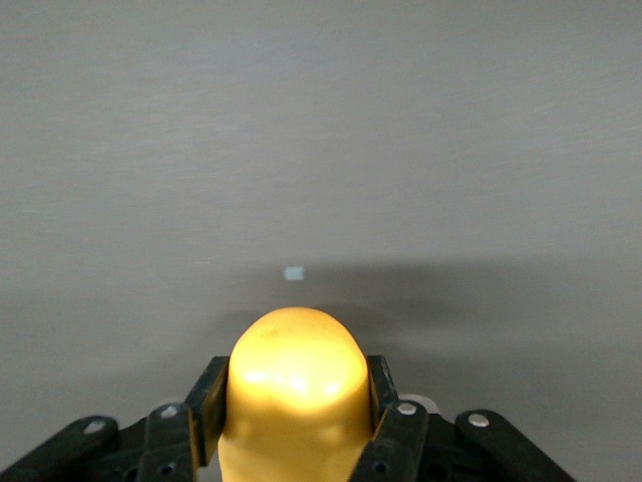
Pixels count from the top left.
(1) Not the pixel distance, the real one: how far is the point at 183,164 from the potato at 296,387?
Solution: About 11.2cm.
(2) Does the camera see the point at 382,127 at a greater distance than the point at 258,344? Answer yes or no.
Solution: Yes.
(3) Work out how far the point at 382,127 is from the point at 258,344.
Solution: About 11.0cm.
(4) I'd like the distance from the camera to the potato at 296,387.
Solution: About 12.5cm.
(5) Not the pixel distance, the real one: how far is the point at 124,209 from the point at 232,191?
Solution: About 5.0cm.
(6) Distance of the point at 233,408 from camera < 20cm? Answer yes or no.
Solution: Yes.
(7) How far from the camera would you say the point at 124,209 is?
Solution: About 17.7cm.
